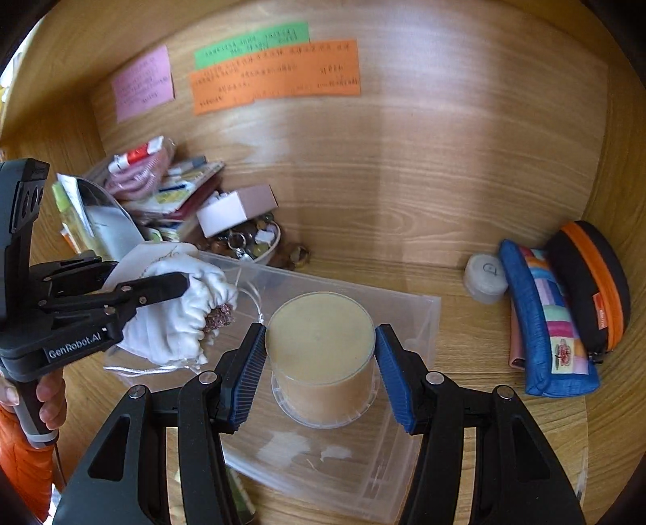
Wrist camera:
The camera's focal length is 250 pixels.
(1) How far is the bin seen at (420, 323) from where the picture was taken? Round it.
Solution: 0.20 meters
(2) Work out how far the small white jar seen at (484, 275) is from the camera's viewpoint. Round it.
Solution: 0.26 meters
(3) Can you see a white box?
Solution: yes
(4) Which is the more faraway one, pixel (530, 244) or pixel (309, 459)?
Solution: pixel (530, 244)
